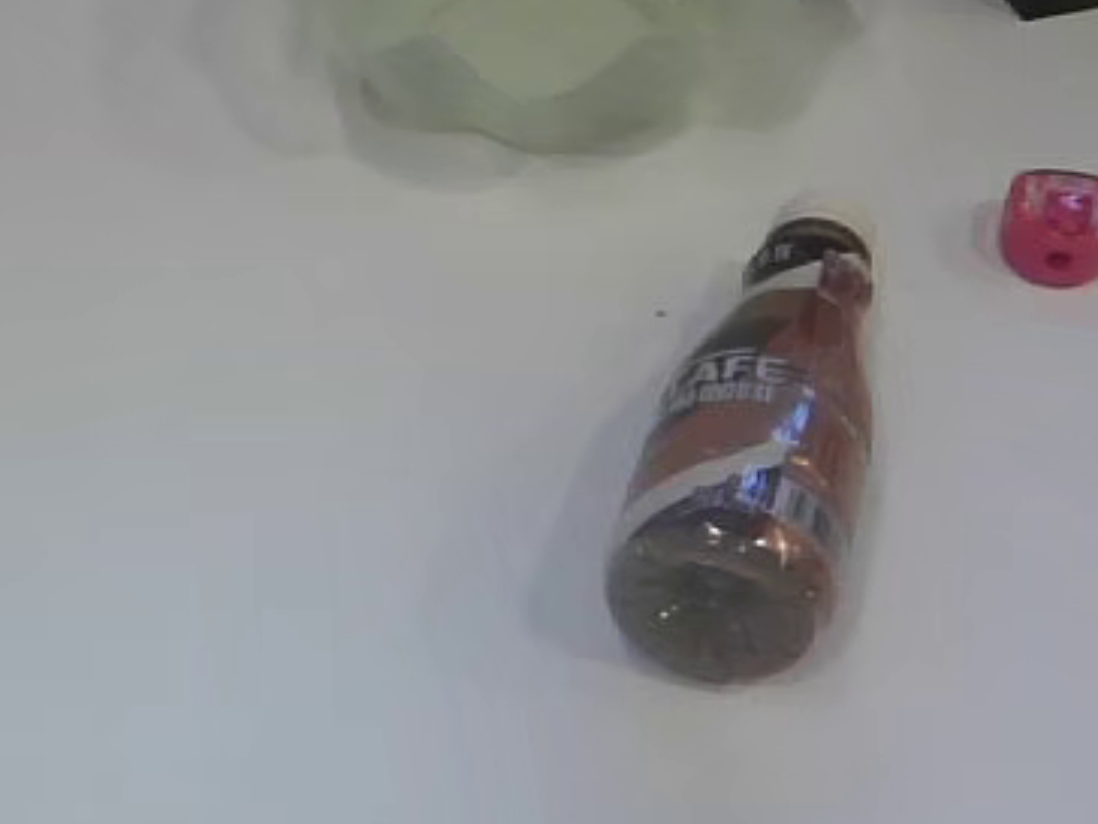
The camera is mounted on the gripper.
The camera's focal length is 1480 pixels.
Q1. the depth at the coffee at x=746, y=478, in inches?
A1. 14.3 inches

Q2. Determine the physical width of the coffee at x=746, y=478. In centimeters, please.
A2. 5.5 centimeters

